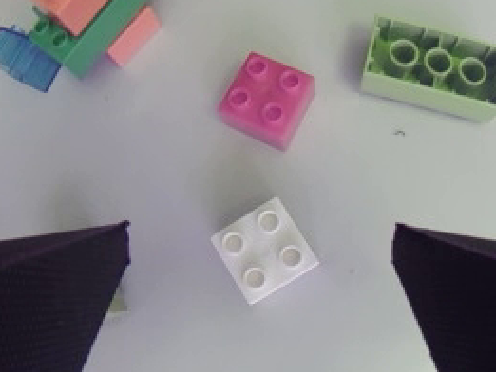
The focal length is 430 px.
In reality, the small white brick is 3.3cm wide.
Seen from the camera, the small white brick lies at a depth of 17.7cm.
